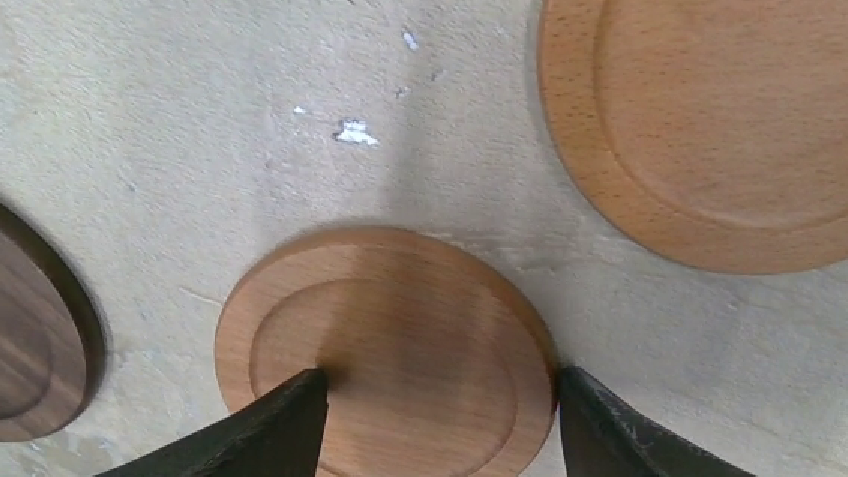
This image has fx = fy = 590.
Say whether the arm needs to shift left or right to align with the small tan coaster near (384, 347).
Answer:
left
